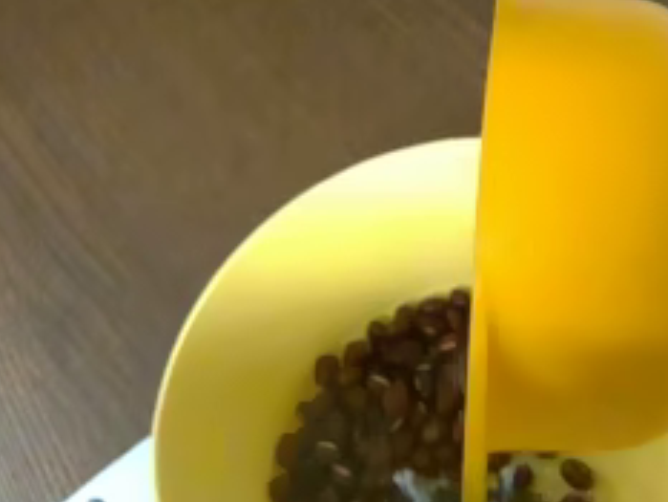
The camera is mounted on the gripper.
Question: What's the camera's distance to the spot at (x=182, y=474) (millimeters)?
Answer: 194

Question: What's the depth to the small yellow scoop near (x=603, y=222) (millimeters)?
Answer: 93

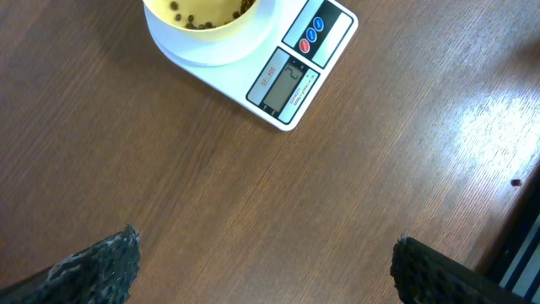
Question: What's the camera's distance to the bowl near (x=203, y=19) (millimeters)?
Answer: 307

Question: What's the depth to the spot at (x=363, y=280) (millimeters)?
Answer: 295

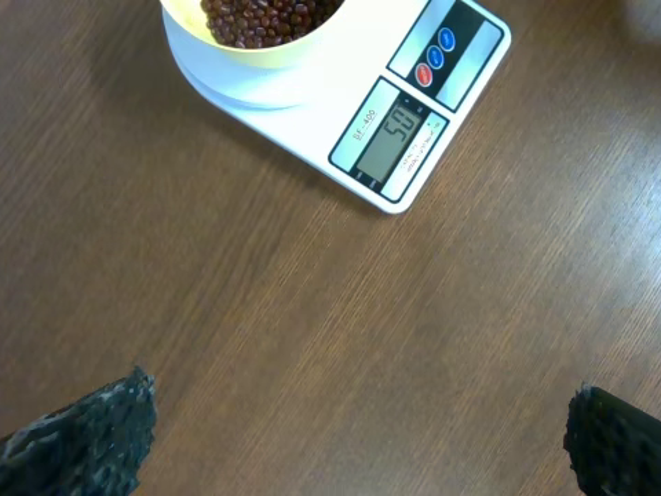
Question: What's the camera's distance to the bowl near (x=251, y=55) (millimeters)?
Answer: 247

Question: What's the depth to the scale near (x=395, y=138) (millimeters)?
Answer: 294

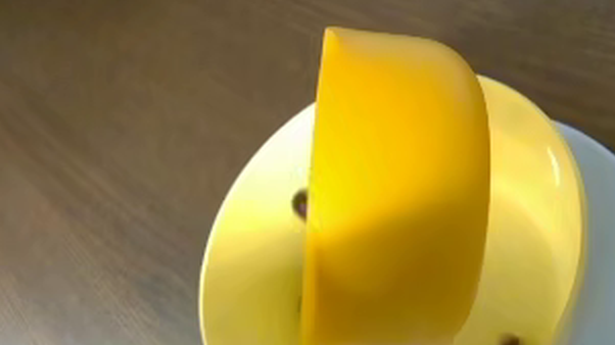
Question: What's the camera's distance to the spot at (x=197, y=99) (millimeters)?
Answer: 402

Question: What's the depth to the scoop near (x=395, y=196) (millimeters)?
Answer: 100

